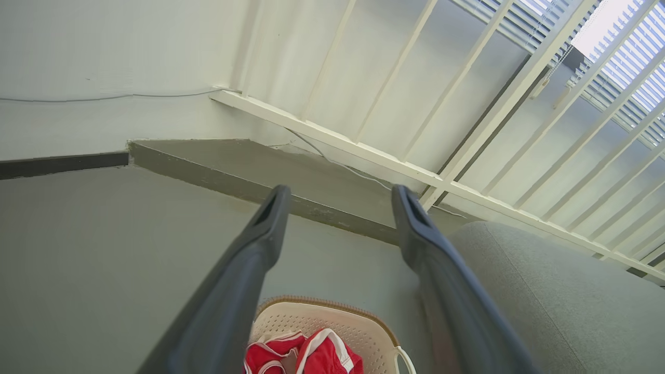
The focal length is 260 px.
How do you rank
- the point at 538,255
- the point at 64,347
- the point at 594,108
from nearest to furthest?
the point at 64,347 < the point at 538,255 < the point at 594,108

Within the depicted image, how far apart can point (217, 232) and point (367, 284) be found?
0.433 m

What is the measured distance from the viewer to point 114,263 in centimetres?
49.0

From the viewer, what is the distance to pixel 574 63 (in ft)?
2.669

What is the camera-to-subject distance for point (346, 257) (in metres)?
0.772

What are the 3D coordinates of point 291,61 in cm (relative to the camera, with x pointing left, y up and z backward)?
(13.3, 39.5, -84.4)

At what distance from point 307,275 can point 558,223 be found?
1229 millimetres

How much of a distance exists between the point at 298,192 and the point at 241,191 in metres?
0.171

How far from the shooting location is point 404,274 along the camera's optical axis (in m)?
0.818

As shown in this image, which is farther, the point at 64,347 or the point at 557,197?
the point at 557,197

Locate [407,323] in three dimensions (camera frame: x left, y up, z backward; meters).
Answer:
(-0.203, -0.385, -0.672)

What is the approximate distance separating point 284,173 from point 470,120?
2.636ft

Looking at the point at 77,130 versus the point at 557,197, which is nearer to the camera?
the point at 77,130

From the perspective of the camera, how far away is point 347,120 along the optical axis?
1.052 m

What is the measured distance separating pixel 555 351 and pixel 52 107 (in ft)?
3.446

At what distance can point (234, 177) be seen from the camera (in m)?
0.743

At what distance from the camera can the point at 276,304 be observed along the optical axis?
426 millimetres

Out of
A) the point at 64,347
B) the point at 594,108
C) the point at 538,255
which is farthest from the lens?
the point at 594,108

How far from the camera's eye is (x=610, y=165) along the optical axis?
0.990m

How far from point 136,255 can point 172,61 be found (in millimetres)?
455

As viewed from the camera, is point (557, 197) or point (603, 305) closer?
point (603, 305)

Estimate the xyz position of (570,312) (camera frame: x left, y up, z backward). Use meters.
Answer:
(-0.433, -0.242, -0.433)

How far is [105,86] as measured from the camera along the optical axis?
0.543 meters
